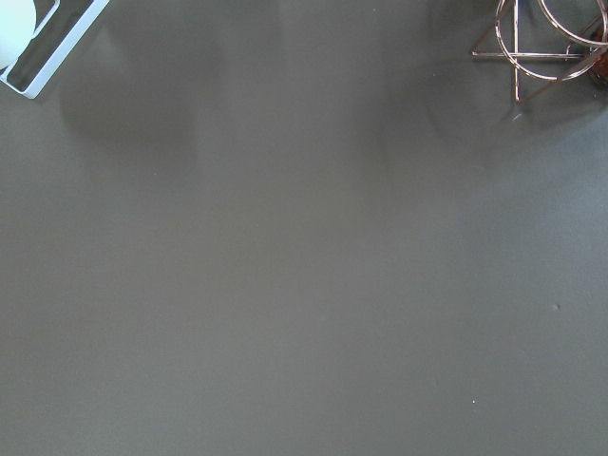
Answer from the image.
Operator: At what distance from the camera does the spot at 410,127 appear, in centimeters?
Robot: 39 cm
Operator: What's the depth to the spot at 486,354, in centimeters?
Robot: 38 cm
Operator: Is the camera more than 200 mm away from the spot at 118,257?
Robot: yes
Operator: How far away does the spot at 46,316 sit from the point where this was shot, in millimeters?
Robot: 379 mm
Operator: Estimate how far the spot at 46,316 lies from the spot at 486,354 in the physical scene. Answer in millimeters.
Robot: 380 mm
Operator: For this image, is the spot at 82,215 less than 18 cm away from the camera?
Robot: no
